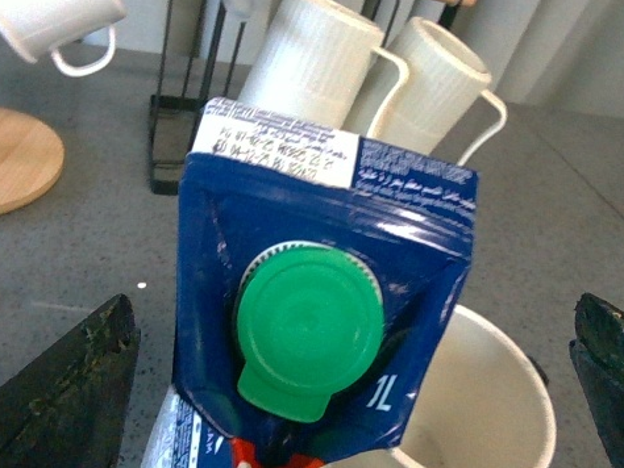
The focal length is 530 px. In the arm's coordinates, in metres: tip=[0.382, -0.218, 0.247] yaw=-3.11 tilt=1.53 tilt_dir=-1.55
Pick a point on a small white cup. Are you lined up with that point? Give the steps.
Small white cup: pixel (312, 65)
Going straight down, the gripper lands at: (330, 335)
Gap right in the picture ≈ 0.013 m (as if seen from straight overhead; perspective puts the point's pixel left of the landing spot)
Gap up in the picture ≈ 0.269 m
Picture right, in the arm's axes = (cos(yaw), sin(yaw)) = (cos(-3.11), sin(-3.11)) = (-1.000, -0.032)
Picture up, in the arm's axes = (-sin(yaw), cos(yaw)) = (0.032, -1.000)
Move = gap right × picture right + gap up × picture up = 0.013 × (-1.000, -0.032) + 0.269 × (0.032, -1.000) = (-0.004, -0.269) m
Target = tip + move = (0.382, -0.218) + (-0.004, -0.269) = (0.378, -0.487) m
Length of the move = √((-0.004)² + (-0.269)²) = 0.269 m
Lined up (within 0.02 m)? 0.269 ≥ 0.02, so no
